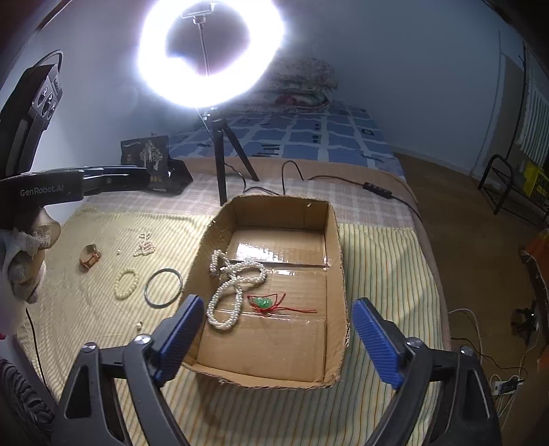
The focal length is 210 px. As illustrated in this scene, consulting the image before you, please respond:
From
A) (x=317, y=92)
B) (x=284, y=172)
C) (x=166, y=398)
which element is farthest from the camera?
(x=317, y=92)

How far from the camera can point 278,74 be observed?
0.802 metres

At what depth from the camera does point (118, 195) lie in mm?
488

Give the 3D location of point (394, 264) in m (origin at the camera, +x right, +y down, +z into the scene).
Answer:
(0.186, 0.042, 0.295)

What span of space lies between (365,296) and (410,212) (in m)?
0.250

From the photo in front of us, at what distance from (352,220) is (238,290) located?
242mm

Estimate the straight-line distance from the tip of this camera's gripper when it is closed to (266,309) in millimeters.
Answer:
144

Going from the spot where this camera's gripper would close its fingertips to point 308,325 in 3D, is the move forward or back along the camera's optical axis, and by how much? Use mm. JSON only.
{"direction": "forward", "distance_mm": 113}

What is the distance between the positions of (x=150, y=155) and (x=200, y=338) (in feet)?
1.426

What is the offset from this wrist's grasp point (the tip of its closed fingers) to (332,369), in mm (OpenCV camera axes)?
(54, 93, 44)

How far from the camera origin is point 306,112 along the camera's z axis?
0.966 metres

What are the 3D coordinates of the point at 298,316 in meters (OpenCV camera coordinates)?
(0.027, 0.099, 0.254)

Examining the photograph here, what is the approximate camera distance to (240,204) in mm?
339

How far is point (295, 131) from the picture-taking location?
0.778 meters

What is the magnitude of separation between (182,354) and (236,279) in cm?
20.6

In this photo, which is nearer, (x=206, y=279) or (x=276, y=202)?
(x=206, y=279)

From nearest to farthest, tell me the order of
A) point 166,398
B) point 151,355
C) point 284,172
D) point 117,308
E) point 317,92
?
1. point 151,355
2. point 166,398
3. point 117,308
4. point 284,172
5. point 317,92

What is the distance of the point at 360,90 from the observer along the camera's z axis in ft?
3.773

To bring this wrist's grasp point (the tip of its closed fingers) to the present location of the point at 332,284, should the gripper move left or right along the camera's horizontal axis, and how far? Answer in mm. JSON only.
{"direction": "right", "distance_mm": 70}

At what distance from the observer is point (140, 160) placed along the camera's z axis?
1.439ft

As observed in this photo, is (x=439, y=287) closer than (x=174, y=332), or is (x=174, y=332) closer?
(x=174, y=332)

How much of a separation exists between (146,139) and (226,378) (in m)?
0.521

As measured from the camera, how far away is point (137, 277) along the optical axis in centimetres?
30.0

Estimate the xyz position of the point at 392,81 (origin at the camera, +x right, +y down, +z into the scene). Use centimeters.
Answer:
(82.3, -112.0, 102.0)

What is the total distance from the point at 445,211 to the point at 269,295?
1.211m

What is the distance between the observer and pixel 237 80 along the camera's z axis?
0.925 feet

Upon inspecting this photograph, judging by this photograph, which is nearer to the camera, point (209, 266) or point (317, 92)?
point (209, 266)
